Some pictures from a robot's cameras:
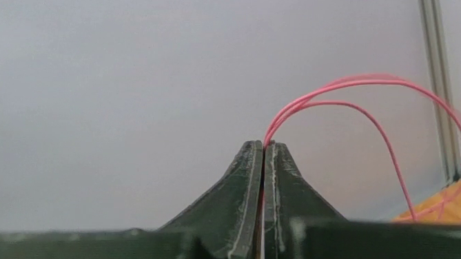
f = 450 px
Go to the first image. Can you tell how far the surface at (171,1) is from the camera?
~76 centimeters.
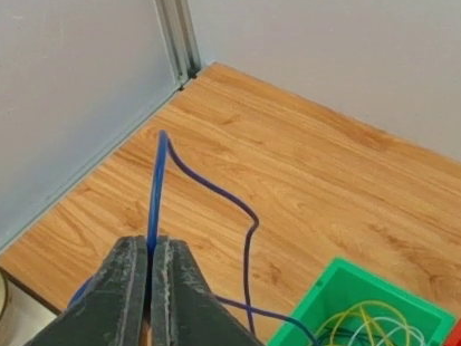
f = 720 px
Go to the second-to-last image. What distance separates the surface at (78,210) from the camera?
~84 centimeters.
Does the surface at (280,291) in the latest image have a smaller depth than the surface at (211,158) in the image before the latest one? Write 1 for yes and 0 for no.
1
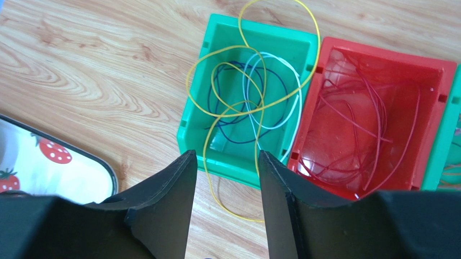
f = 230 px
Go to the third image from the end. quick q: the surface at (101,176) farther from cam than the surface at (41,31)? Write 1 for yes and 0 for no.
1
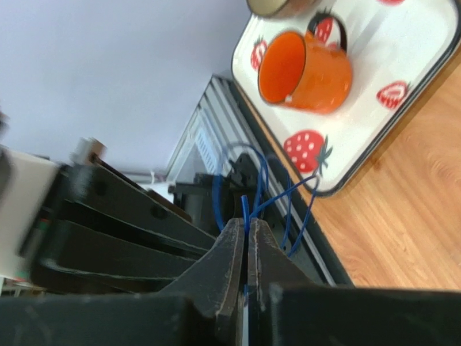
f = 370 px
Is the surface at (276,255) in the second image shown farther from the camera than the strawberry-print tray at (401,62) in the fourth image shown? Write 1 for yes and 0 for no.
1
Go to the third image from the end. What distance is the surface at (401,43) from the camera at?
~79 centimeters.
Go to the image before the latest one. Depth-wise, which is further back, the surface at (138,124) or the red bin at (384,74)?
The surface at (138,124).
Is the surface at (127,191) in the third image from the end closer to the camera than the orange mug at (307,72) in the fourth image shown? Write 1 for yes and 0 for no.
0
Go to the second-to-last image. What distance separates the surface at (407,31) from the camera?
~29 centimeters.
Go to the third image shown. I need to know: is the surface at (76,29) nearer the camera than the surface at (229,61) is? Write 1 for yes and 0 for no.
0
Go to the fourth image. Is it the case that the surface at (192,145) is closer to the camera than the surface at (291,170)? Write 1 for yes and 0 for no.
0
